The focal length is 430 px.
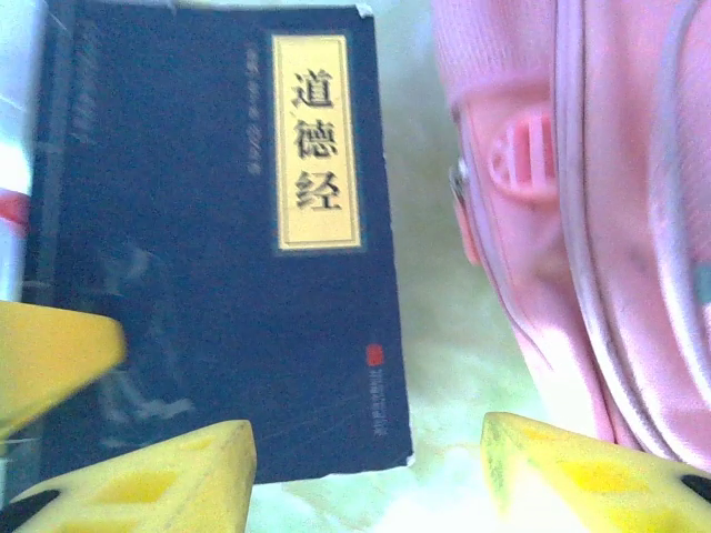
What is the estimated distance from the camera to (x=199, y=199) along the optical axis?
159 mm

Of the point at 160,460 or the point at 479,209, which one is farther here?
the point at 479,209

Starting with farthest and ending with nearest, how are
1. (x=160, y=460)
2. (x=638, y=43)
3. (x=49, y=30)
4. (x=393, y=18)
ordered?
(x=393, y=18) > (x=49, y=30) > (x=638, y=43) > (x=160, y=460)

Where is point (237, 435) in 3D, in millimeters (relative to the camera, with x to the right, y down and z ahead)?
(-23, 32, 83)

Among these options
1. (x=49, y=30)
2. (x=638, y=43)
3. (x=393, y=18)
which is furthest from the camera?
(x=393, y=18)

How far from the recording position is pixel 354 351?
15.5 centimetres

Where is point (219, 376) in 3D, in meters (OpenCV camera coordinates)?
(-0.047, 0.037, 0.147)

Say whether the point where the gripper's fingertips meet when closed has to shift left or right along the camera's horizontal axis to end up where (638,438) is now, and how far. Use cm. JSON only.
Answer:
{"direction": "right", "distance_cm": 7.8}

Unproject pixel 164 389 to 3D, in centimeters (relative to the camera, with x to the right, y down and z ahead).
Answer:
(-6.5, 4.1, 14.4)

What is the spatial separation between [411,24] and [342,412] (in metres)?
0.20

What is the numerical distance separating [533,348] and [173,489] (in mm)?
133

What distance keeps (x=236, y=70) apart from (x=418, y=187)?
9.8cm

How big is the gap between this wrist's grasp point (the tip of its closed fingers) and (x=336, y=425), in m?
0.06

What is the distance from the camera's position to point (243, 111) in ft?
0.55

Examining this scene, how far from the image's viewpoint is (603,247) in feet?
0.44

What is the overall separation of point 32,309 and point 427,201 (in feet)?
0.53

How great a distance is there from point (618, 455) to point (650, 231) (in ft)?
0.25

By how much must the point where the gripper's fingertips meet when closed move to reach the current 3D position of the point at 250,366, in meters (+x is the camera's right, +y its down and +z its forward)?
(-0.039, -0.002, 0.056)

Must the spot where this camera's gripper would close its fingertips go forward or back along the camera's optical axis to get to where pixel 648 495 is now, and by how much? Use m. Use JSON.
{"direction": "back", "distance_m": 0.034}

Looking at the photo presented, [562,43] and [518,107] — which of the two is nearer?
[562,43]

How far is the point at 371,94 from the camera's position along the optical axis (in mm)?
173

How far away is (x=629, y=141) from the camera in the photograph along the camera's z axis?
0.13m

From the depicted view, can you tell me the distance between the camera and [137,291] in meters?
0.15

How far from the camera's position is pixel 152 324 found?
14.8 centimetres

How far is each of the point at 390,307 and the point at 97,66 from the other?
144 millimetres

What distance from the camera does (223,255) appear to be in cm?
15.5
